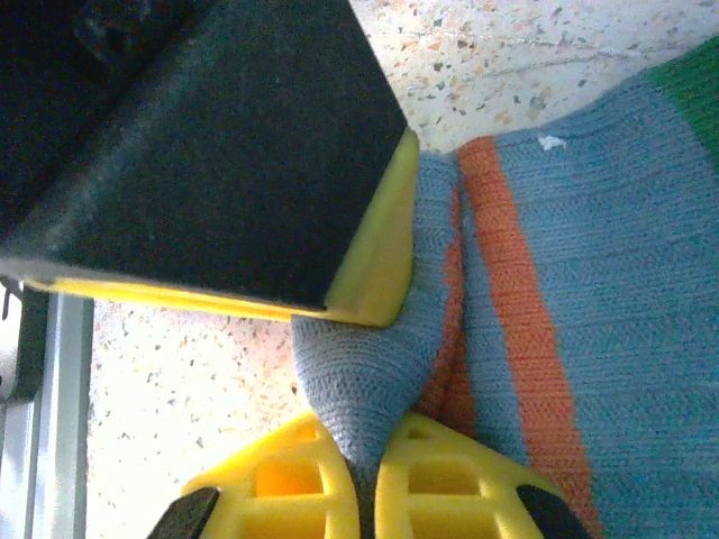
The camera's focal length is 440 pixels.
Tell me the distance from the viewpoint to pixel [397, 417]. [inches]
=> Around 3.1 inches.
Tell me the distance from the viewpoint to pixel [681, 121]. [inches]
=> Around 3.3 inches.
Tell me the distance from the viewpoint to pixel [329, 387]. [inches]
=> Around 3.1 inches.
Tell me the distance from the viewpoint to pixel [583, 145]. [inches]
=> Around 3.7 inches.
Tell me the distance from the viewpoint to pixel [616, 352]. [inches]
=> Around 3.3 inches.
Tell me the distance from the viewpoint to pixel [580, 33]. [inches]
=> Around 4.0 inches.
